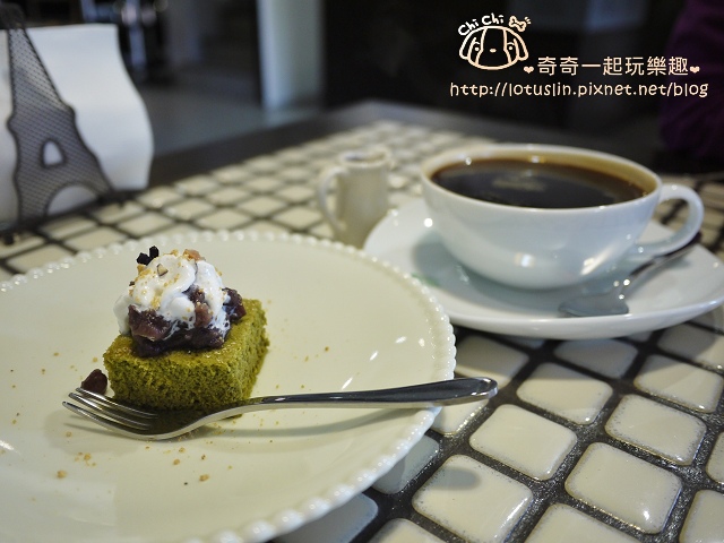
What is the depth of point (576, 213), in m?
0.240
